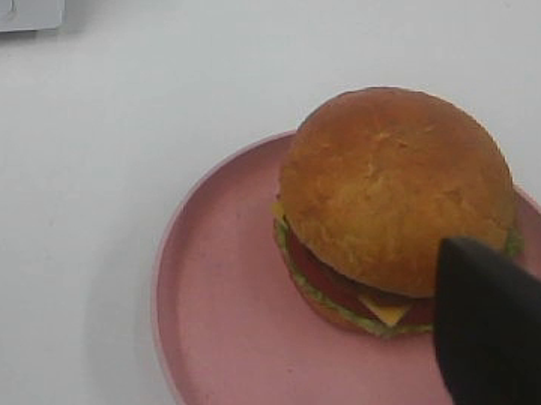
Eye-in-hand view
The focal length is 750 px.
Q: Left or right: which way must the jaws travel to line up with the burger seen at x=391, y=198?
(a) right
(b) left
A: (a)
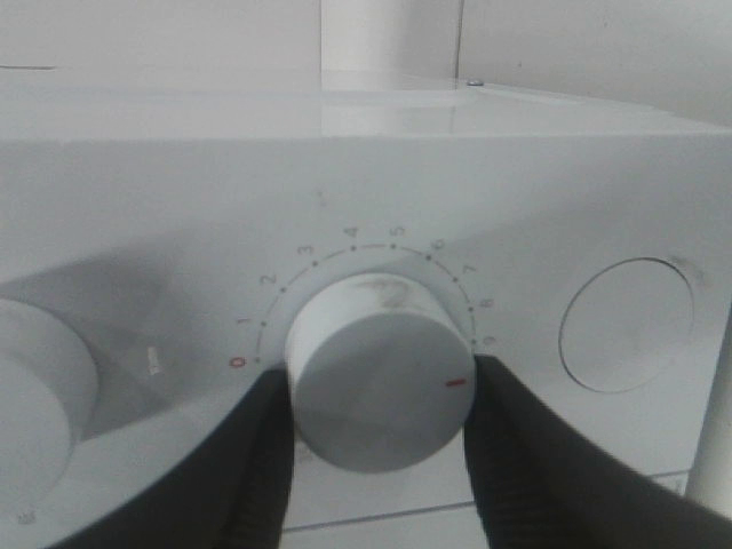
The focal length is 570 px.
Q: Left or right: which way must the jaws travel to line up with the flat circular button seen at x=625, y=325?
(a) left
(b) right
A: (b)
